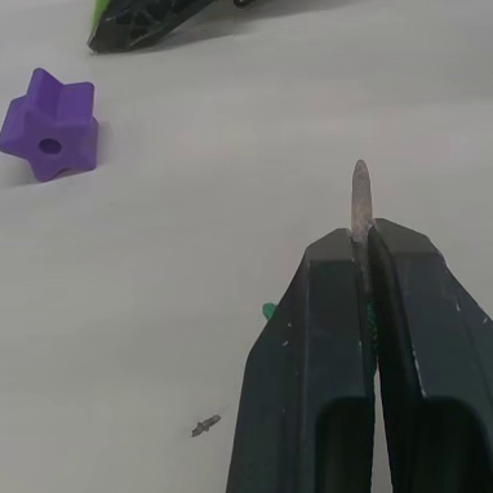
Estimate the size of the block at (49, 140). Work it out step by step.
Actual span ≈ 3.8 cm
Endpoints: (38, 180), (66, 84)
Span in pixels = sqrt((66 - 38)^2 + (180 - 84)^2) = 100 px
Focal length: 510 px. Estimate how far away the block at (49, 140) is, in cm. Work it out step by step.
Distance = focal length * actual span / span in pixels = 510 * 3.8 / 100 = 19.4 cm
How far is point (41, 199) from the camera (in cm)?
18.5
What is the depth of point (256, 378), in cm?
6.4
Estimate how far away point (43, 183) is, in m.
0.192
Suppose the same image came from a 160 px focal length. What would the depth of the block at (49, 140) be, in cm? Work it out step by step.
Distance = focal length * actual span / span in pixels = 160 * 3.8 / 100 = 6.1 cm
